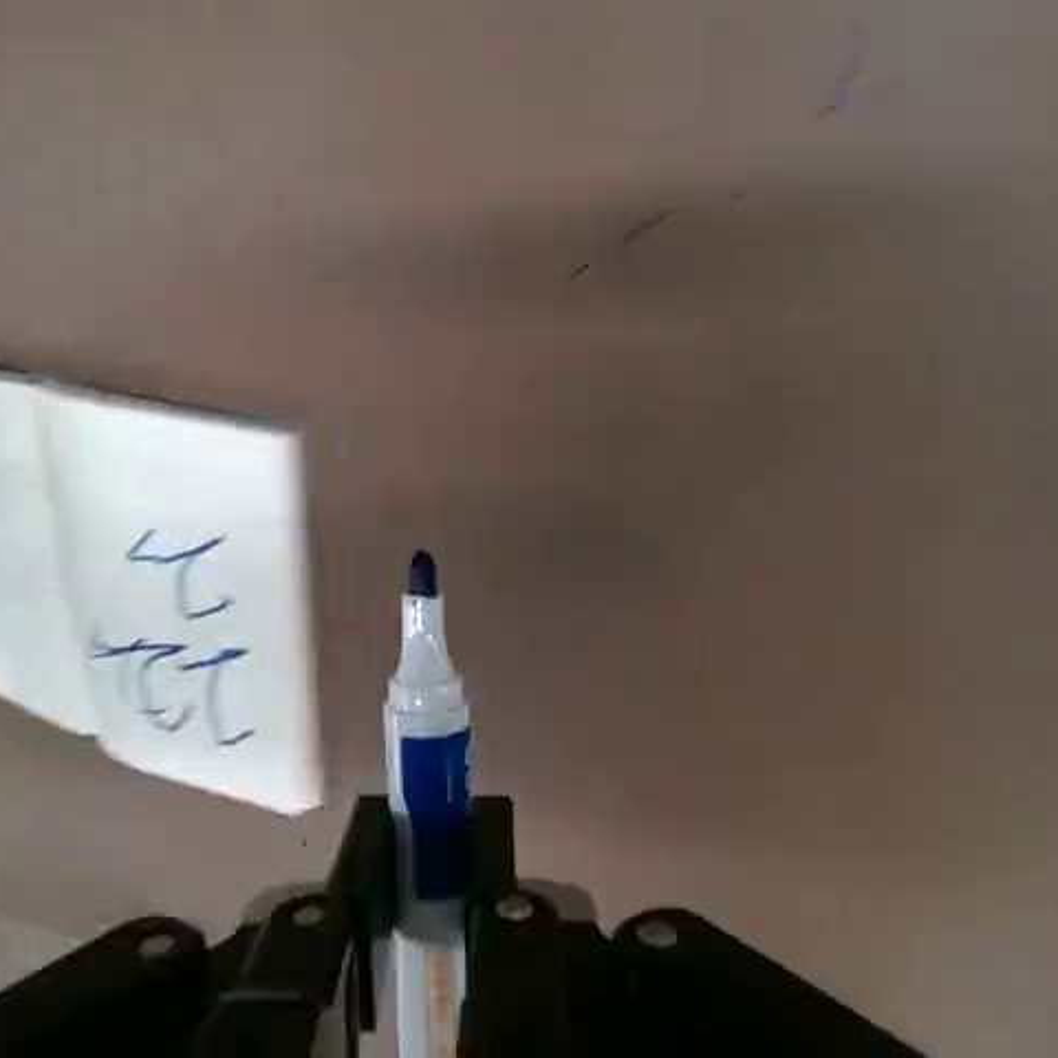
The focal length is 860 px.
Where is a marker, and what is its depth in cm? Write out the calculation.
Position in the image: (426, 706)
Endpoints: (392, 806), (469, 802)
Size in pixels = √((469 - 392)² + (806 - 802)²) = 77 px
True size ≈ 1.3 cm
Distance = focal length · true size / size in pixels = 860 · 1.3 / 77 = 14.5 cm
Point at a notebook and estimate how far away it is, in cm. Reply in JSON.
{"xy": [102, 556], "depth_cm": 41.9}
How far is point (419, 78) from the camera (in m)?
0.276
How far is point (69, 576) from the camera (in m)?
0.435
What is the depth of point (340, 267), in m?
0.315
